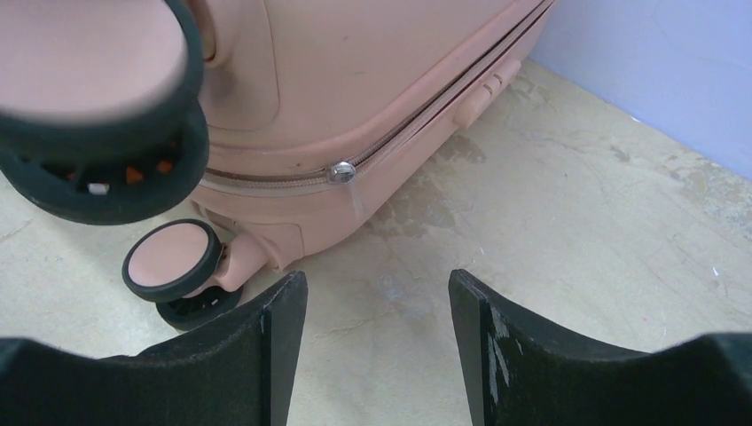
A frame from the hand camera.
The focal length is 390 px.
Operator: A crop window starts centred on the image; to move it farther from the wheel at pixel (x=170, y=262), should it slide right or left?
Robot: right
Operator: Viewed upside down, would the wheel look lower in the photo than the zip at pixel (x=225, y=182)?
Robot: no
